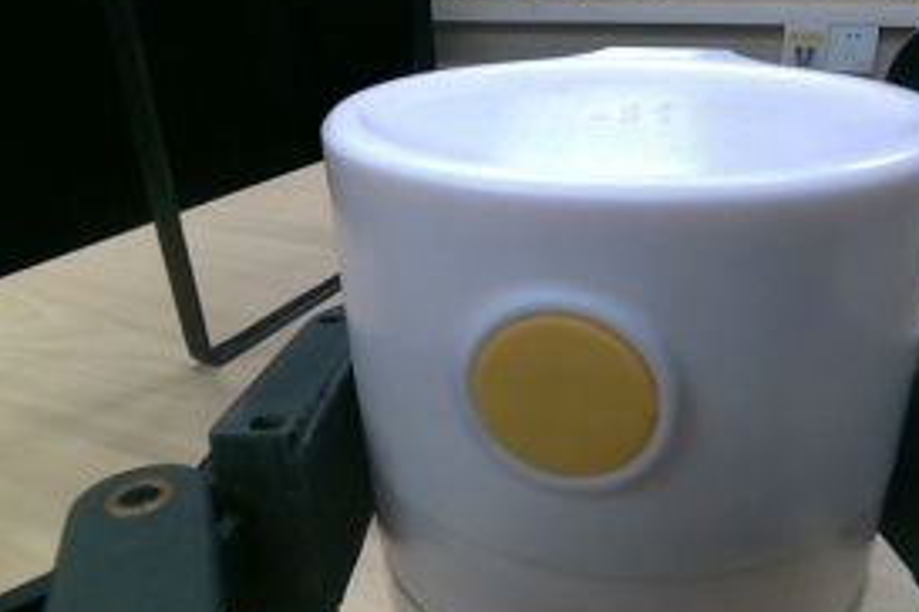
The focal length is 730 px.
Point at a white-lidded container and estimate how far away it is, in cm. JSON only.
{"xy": [641, 223], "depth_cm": 5.2}
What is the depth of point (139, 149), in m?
0.269
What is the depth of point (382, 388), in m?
0.070
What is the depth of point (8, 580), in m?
0.199
